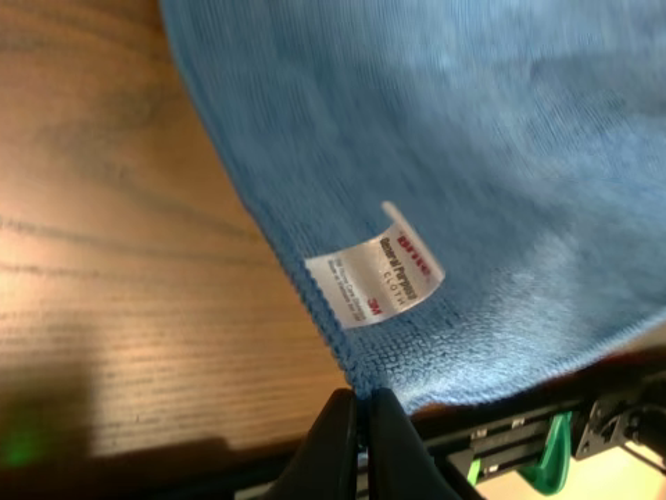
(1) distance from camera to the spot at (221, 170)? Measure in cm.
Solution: 20.0 cm.
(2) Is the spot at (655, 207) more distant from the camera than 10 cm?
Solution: Yes.
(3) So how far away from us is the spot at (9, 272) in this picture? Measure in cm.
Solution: 17.9 cm.
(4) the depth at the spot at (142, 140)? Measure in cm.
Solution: 18.3 cm.
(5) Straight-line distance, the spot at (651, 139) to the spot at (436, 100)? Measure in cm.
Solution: 13.0 cm.
